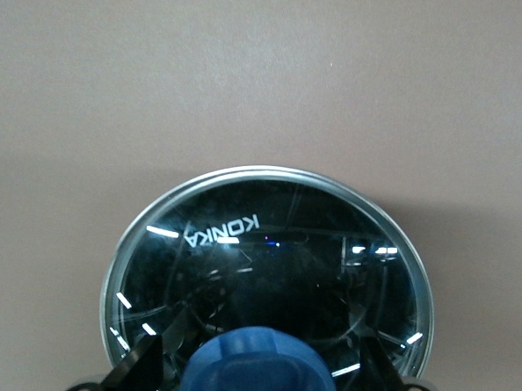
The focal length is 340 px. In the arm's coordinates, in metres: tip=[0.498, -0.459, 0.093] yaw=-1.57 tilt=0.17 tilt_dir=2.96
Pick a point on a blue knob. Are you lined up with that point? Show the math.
Blue knob: at (258, 376)
Going straight down, the gripper lands at: (262, 343)
Error right in the image ≈ 0.001 m
Error up in the image ≈ 0.004 m
Image right, in the arm's axes = (cos(yaw), sin(yaw)) = (cos(-1.57), sin(-1.57)) = (0.001, -1.000)
Image up, in the arm's axes = (-sin(yaw), cos(yaw)) = (1.000, 0.001)
Move = error right × image right + error up × image up = 0.001 × (0.001, -1.000) + 0.004 × (1.000, 0.001) = (0.004, -0.001) m
Target = tip + move = (0.498, -0.459) + (0.004, -0.001) = (0.502, -0.460) m
Distance to move = √(0.004² + (-0.001)²) = 0.004 m
Lined up (within 0.02 m)? 0.004 < 0.02, so yes
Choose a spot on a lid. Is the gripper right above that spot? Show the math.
Lid: at (268, 290)
Going straight down, the gripper lands at: (262, 343)
Error right in the image ≈ 0.002 m
Error up in the image ≈ 0.018 m
Image right, in the arm's axes = (cos(yaw), sin(yaw)) = (cos(-1.57), sin(-1.57)) = (0.001, -1.000)
Image up, in the arm's axes = (-sin(yaw), cos(yaw)) = (1.000, 0.001)
Move = error right × image right + error up × image up = 0.002 × (0.001, -1.000) + 0.018 × (1.000, 0.001) = (0.018, -0.002) m
Target = tip + move = (0.498, -0.459) + (0.018, -0.002) = (0.516, -0.461) m
Distance to move = √(0.018² + (-0.002)²) = 0.018 m
Lined up (within 0.02 m)? 0.018 < 0.02, so yes
